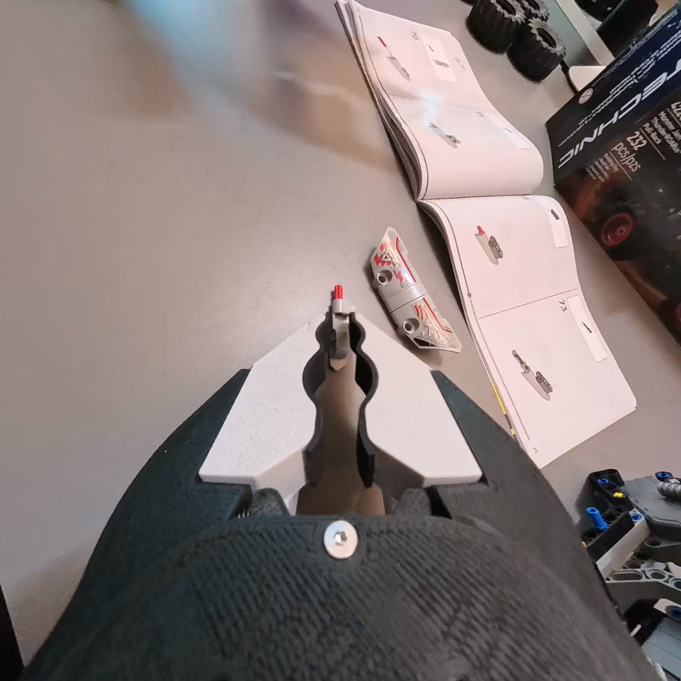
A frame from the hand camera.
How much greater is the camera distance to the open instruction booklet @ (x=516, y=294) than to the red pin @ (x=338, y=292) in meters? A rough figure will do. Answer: 0.05 m behind.
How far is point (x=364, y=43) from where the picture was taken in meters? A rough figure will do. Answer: Looks like 0.23 m.
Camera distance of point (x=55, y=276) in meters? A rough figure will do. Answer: Looks like 0.12 m.
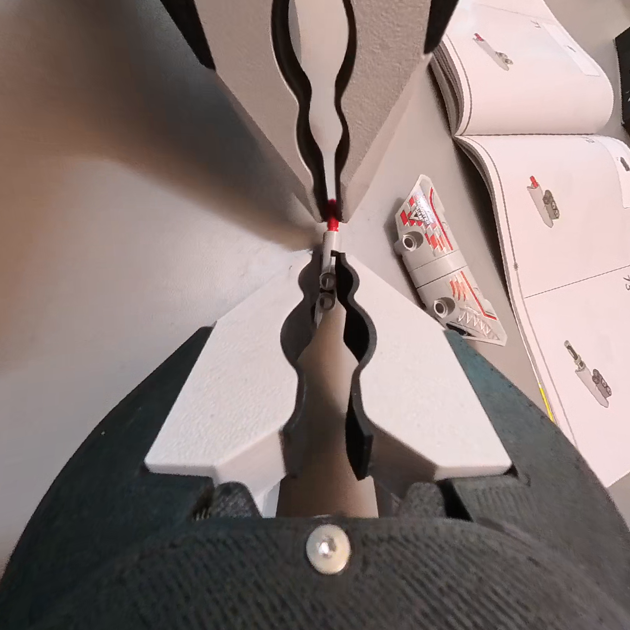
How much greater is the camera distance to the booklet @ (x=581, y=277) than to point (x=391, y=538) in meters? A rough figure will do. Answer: 0.15 m behind.
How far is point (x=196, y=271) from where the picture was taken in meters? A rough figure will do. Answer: Looks like 0.14 m.
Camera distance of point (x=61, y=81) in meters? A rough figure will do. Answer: Looks like 0.13 m.
